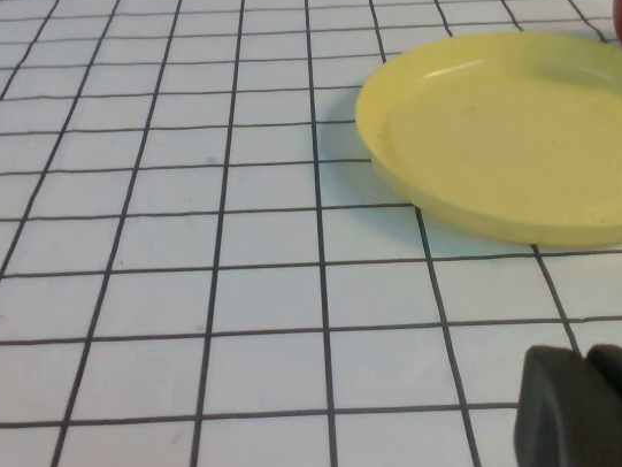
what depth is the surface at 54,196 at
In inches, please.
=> The camera is 14.0 in from the surface at 54,196.
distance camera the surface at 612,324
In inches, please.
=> I'd say 10.9 in.
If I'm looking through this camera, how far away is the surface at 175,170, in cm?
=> Its depth is about 36.7 cm.
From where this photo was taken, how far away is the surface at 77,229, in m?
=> Approximately 0.334 m.
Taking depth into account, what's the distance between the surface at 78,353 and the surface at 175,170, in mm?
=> It's about 124 mm.
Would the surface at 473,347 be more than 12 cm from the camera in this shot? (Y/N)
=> Y.
